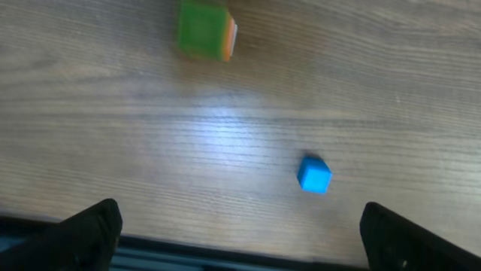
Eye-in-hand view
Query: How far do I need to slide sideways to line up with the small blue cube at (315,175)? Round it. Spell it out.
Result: Right by three inches.
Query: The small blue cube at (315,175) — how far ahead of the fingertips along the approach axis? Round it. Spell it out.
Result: Five inches.
